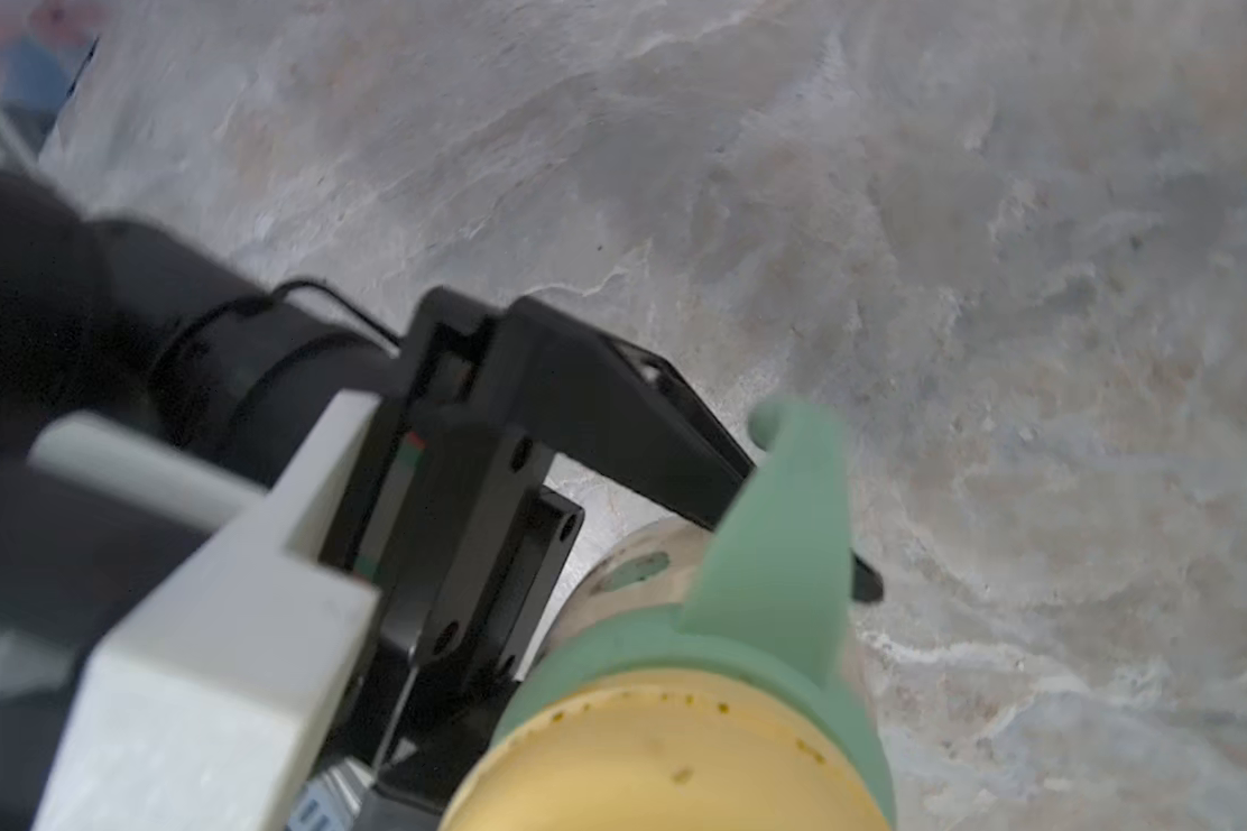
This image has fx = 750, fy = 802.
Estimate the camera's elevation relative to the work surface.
353 mm.

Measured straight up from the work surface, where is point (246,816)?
297 mm.

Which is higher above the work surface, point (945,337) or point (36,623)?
Point (36,623).

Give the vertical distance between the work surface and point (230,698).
300 mm.

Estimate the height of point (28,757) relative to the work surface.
307 mm.

